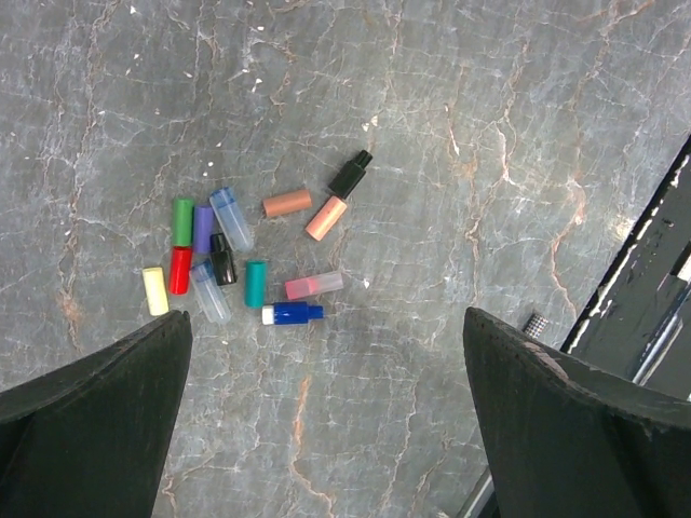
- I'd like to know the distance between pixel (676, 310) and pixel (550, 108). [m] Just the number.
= 0.188
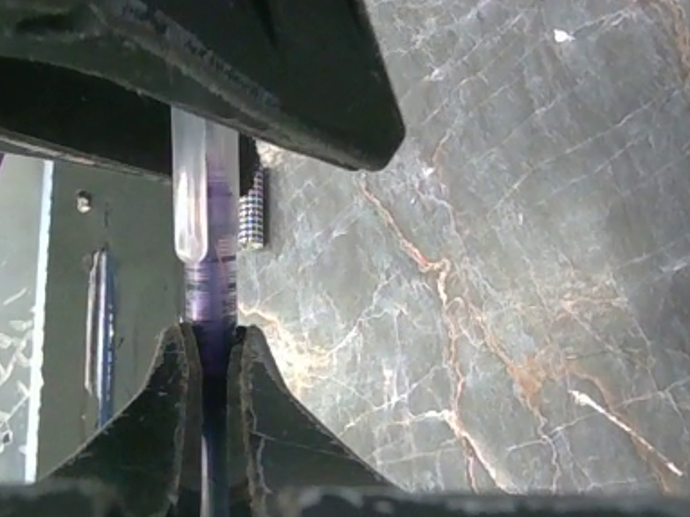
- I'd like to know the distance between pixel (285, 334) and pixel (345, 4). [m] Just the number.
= 0.183
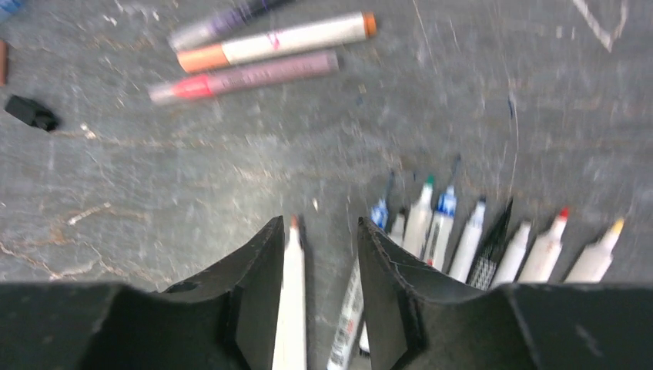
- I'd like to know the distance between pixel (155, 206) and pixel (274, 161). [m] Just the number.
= 0.085
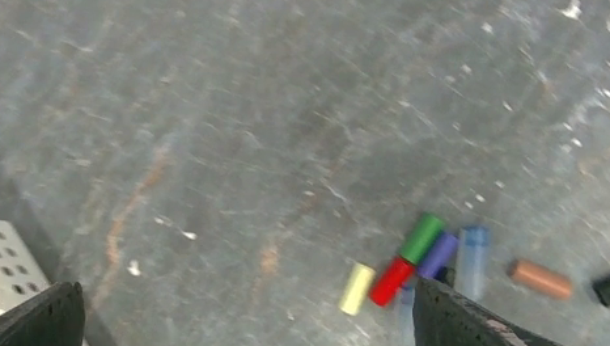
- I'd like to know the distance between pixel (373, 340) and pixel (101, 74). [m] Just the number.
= 0.259
